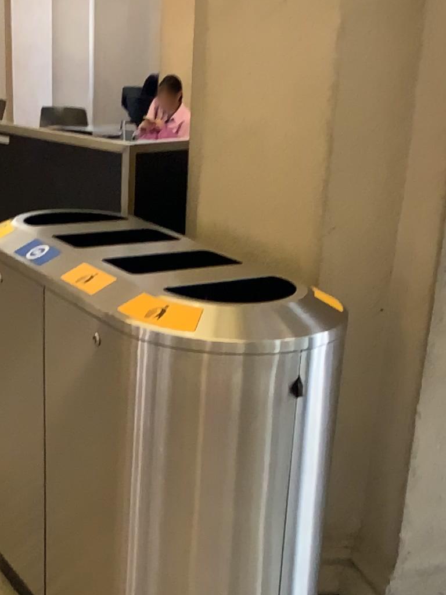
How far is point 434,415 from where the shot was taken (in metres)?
2.20

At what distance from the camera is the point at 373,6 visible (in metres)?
2.08

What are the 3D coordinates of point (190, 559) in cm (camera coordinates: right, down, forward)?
(-7, 53, 184)

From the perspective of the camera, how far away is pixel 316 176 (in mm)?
2210

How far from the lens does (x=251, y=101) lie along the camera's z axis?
2.38 metres

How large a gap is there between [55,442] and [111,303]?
44 cm

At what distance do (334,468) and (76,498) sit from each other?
2.34 ft

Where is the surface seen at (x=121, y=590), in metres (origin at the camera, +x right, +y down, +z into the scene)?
(-0.22, 0.63, 1.94)

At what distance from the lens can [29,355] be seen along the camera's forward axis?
2.19 meters

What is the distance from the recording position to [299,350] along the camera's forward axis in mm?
1777

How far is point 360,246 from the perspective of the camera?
223 centimetres

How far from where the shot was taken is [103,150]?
2.93m

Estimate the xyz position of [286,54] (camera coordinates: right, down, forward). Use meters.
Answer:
(0.15, -0.57, 2.26)

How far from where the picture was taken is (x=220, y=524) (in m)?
1.81
